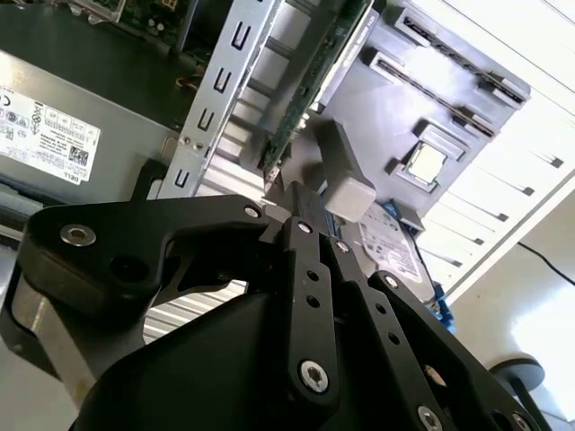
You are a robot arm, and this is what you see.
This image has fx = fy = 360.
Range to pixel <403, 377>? 7.1 cm
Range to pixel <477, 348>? 181.4 cm
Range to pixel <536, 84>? 33.7 cm
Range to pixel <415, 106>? 34.1 cm
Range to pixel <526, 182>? 39.4 cm
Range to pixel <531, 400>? 196.7 cm
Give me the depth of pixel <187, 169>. 19.7 cm
